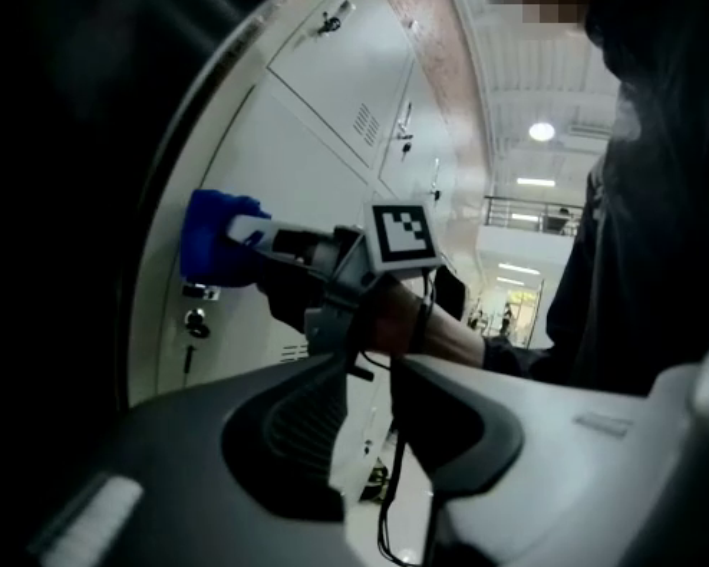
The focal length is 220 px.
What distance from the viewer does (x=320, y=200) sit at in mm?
310

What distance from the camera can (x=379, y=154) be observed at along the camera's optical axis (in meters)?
0.392

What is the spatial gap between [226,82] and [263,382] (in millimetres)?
281

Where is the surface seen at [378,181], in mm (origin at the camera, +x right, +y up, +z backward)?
(48, 208, -411)

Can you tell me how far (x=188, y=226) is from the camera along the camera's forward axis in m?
0.162

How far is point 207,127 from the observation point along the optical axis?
0.534ft

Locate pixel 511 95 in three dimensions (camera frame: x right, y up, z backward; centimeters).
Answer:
(282.2, 329.2, -246.9)

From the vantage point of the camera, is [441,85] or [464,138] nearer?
[441,85]

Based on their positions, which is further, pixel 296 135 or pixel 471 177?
pixel 471 177

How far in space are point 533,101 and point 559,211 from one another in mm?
2174

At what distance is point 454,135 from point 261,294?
254.2cm

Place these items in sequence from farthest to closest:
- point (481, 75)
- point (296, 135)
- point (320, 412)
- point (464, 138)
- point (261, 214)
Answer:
point (481, 75), point (464, 138), point (296, 135), point (261, 214), point (320, 412)

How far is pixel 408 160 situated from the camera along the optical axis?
1.603 feet

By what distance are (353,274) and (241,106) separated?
0.225 meters

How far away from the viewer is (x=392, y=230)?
0.178m

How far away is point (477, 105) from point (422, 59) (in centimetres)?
254.0

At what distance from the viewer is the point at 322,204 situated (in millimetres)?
315

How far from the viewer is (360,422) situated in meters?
0.625

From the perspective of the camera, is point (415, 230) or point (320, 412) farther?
point (415, 230)

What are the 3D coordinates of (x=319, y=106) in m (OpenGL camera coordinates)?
(-0.054, 0.255, -0.254)

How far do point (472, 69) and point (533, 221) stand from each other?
10.160ft

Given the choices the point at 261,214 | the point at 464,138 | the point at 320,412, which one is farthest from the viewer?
the point at 464,138

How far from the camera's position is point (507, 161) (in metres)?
3.590
